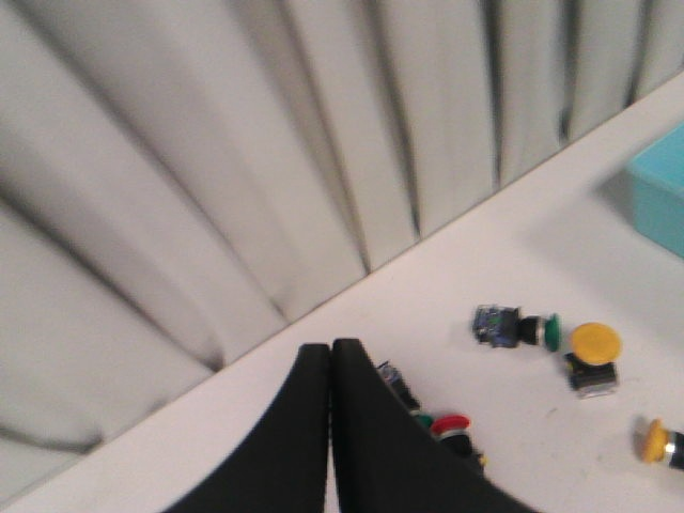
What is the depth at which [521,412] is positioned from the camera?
19.68 inches

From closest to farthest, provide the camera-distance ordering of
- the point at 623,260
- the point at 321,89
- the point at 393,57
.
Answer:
the point at 321,89 < the point at 393,57 < the point at 623,260

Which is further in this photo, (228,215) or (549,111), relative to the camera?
(549,111)

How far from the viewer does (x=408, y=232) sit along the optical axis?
613 mm

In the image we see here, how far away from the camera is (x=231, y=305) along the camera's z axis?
530 millimetres

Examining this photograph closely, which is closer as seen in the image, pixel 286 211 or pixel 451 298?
pixel 286 211

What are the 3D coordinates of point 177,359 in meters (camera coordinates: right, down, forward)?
(-0.174, 0.134, 0.555)

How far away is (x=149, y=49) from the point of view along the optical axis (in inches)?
13.25

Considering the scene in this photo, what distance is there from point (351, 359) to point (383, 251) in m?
0.514

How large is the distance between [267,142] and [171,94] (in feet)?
0.287

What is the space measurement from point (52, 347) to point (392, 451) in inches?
18.37

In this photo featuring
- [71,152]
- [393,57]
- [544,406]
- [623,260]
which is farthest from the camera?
[623,260]

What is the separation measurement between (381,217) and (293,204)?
116mm

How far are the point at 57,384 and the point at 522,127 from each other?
551 mm

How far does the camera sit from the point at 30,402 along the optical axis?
0.490m

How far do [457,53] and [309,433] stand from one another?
45.4 cm

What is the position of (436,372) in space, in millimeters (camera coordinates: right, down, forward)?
(98, 146, 549)

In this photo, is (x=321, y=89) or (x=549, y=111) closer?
(x=321, y=89)

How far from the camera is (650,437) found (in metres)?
0.431

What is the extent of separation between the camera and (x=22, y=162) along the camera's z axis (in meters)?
0.350

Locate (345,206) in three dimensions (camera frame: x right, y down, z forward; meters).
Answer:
(0.003, -0.027, 0.537)

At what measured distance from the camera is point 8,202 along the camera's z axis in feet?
1.251

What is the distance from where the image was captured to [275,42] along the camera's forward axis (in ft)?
1.292
